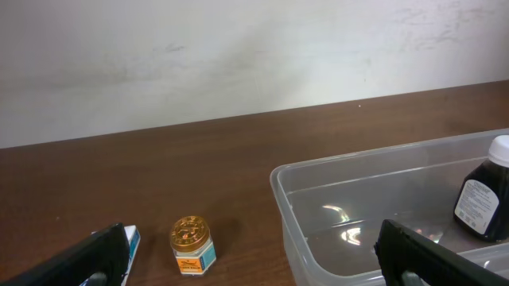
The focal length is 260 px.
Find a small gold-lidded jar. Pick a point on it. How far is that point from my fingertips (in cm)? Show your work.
Where the fingertips would meet: pixel (252, 235), depth ≈ 9.5 cm
Small gold-lidded jar: pixel (192, 243), depth ≈ 24.6 cm
Forward = object depth − fingertip depth = 24.6 − 9.5 = 15.1 cm
Right of the fingertips ≈ -6.0 cm
Down from the fingertips ≈ 6.2 cm
Total distance = √(forward² + right² + down²) = √(15.1² + (-6.0)² + 6.2²) = 17.4 cm
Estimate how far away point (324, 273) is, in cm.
15.9
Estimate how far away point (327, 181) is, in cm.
27.4
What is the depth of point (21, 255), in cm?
30.5
